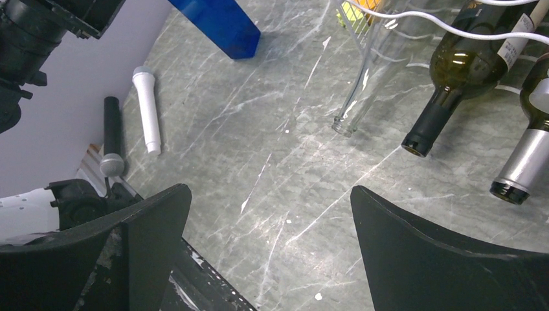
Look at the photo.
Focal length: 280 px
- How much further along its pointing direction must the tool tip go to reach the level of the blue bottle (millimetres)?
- It's 399 mm.
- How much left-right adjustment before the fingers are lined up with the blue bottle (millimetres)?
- Probably 99 mm left.
